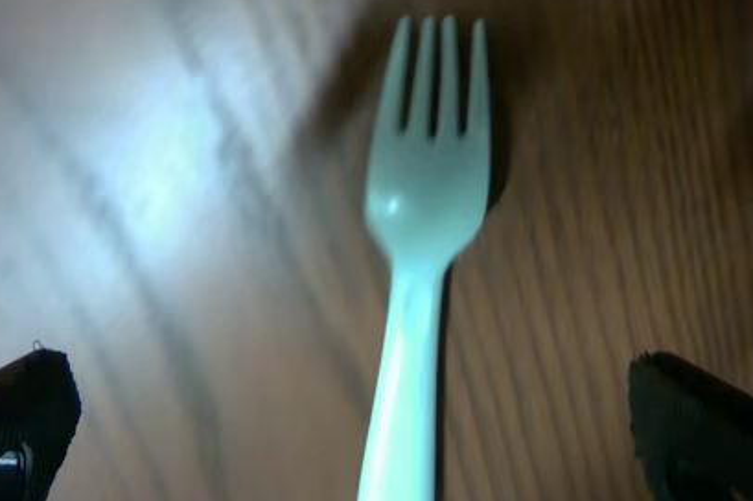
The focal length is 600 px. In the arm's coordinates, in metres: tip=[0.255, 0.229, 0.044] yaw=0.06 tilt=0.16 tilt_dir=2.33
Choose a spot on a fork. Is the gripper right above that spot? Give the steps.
Fork: at (428, 164)
Spot straight below the gripper: (364, 238)
Offset right in the picture ≈ 0.014 m
Offset up in the picture ≈ 0.022 m
Picture right, in the arm's axes = (cos(yaw), sin(yaw)) = (cos(0.06), sin(0.06)) = (0.998, 0.060)
Picture up, in the arm's axes = (-sin(yaw), cos(yaw)) = (-0.060, 0.998)
Move = offset right × picture right + offset up × picture up = 0.014 × (0.998, 0.060) + 0.022 × (-0.060, 0.998) = (0.013, 0.023) m
Goal = tip + move = (0.255, 0.229) + (0.013, 0.023) = (0.268, 0.252) m
Length of the move = √(0.013² + 0.023²) = 0.026 m
Lined up (within 0.02 m)? 0.026 ≥ 0.02, so no
